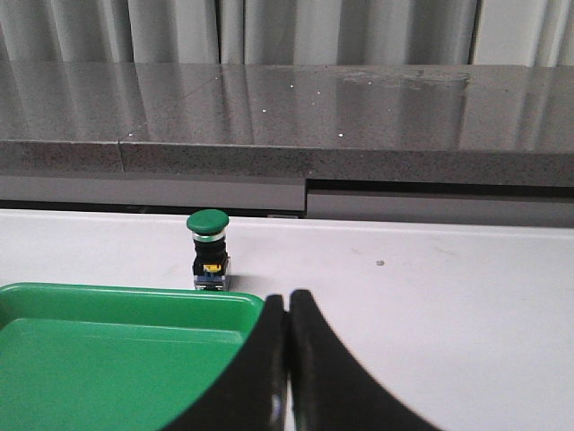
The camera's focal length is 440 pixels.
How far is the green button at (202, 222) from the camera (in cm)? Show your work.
Actual size ≈ 3.7 cm
Endpoints: (186, 222), (228, 222)
Size in pixels = 228 - 186 = 42 px
Distance = focal length × actual size / size in pixels = 440 × 3.7 / 42 = 38.8 cm
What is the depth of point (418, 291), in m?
0.43
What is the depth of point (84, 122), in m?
0.61
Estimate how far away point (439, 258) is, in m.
0.48
